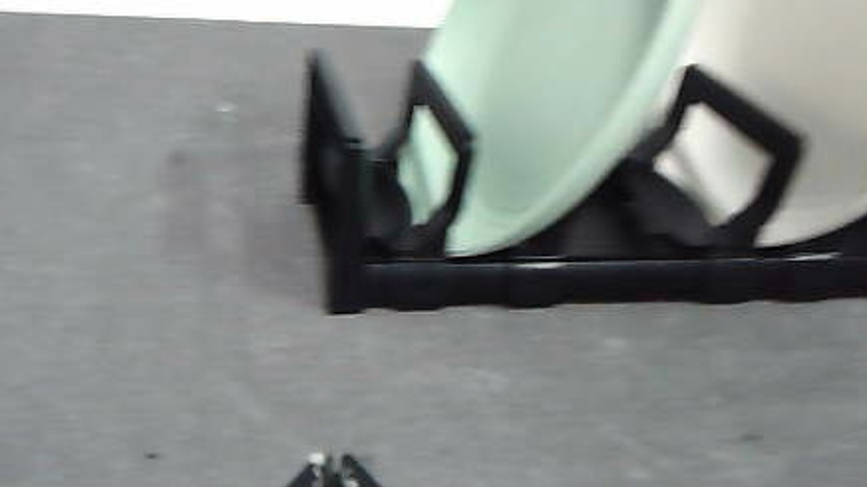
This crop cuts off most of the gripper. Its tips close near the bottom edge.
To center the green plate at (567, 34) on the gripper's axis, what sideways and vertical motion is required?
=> 10.4 centimeters to the right / 4.3 centimeters up
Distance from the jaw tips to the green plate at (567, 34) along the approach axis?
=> around 30.2 centimeters
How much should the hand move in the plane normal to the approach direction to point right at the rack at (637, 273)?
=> 13.7 centimeters to the right / 5.8 centimeters down
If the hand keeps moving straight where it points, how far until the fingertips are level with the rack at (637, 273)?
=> around 27.2 centimeters
